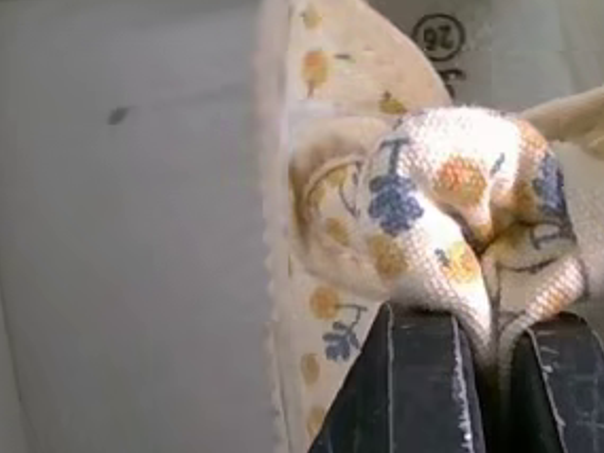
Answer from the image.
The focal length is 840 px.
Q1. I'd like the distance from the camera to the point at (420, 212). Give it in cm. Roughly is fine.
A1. Around 9 centimeters.

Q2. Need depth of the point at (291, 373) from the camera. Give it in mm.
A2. Around 111 millimeters.

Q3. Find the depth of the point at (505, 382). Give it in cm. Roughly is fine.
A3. Around 9 centimeters.

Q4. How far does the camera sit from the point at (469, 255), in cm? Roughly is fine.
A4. Around 9 centimeters.

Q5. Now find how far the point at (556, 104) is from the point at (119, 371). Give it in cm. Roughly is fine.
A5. Around 11 centimeters.

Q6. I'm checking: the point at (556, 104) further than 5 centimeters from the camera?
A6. Yes.

